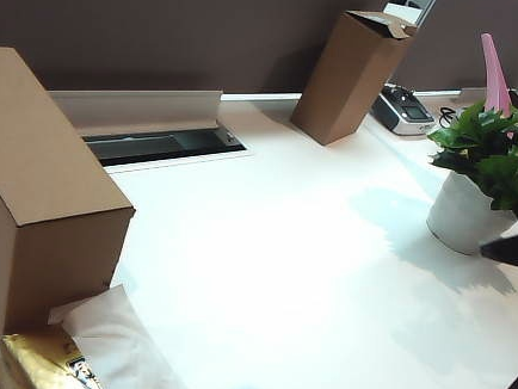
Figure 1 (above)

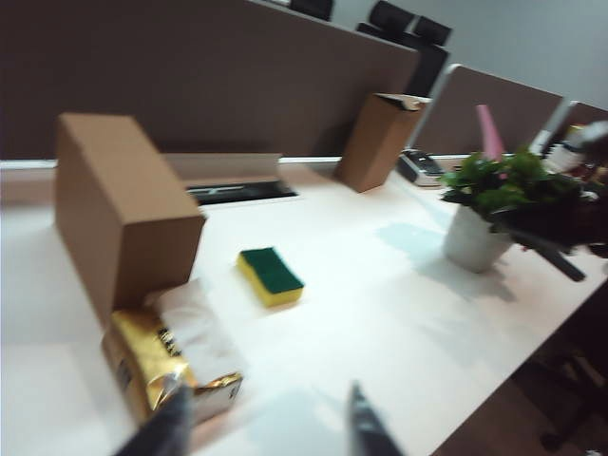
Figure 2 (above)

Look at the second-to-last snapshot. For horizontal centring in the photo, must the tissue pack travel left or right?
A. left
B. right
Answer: B. right
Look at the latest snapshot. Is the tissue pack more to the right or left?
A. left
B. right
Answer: A. left
